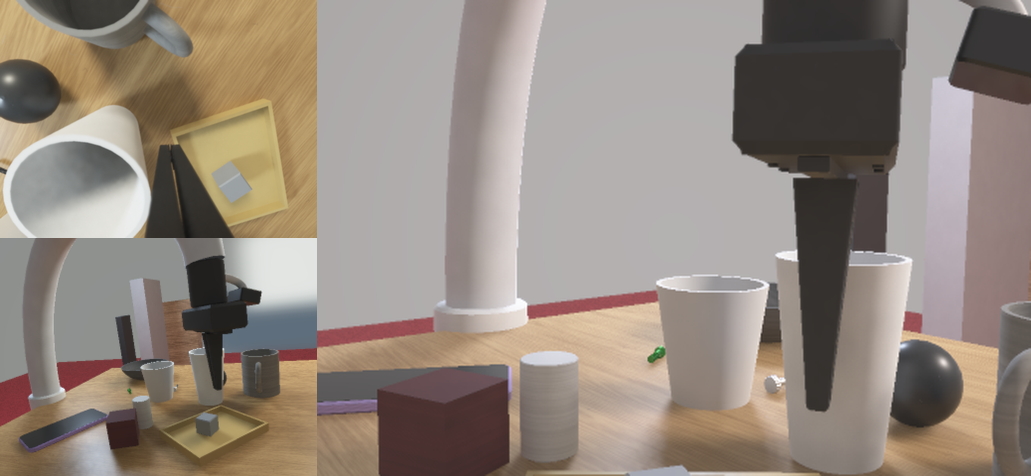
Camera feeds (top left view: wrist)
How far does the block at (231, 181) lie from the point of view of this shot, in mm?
187 millimeters, roughly.

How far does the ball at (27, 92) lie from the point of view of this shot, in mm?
134 millimeters, roughly.

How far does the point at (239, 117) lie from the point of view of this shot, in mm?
196 millimeters, roughly.

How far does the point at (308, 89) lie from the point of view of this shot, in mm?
195 millimeters, roughly.

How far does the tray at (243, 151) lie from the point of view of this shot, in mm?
207 millimeters, roughly.

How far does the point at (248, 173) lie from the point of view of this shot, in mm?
216 millimeters, roughly.

